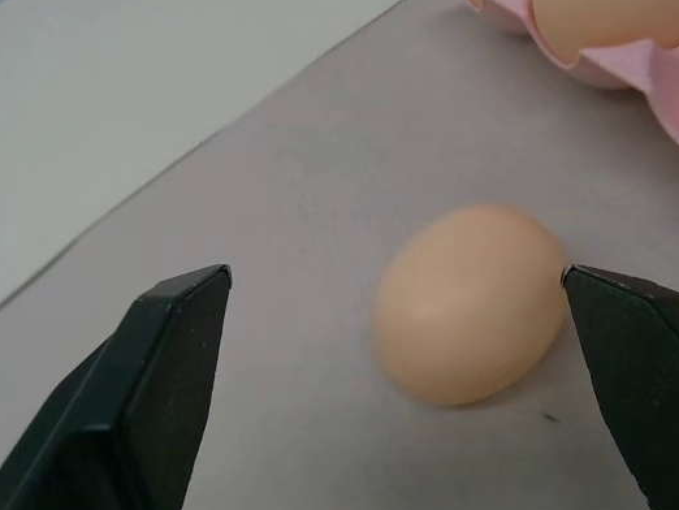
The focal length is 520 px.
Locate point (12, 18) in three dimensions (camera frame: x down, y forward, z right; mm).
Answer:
(-185, 403, -256)

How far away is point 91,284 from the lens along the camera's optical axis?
193mm

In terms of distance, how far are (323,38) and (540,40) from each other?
10.7 centimetres

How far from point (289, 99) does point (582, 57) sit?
0.376ft

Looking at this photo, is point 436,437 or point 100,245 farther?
point 100,245

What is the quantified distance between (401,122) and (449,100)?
0.018m

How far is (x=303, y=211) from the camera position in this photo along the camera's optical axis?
6.74 inches

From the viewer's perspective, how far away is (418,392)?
0.350 feet

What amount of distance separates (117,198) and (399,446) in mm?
160

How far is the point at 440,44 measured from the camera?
0.191 meters

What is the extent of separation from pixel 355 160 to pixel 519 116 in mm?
54

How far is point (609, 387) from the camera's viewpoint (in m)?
0.086

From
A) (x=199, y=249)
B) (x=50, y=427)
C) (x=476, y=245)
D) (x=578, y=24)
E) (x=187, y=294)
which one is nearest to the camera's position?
(x=50, y=427)

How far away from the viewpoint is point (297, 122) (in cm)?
19.7

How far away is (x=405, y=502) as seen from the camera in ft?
0.362

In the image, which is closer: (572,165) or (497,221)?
(497,221)

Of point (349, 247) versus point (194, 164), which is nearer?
point (349, 247)

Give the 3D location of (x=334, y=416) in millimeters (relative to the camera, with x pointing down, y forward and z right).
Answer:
(40, 127, -1)

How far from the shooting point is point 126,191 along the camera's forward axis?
216 millimetres

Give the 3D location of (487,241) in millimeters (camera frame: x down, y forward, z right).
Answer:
(-3, 104, 30)

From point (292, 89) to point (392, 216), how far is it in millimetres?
86

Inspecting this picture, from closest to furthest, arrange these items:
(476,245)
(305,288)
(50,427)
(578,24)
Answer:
(50,427) → (476,245) → (578,24) → (305,288)

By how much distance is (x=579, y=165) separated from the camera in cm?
14.1
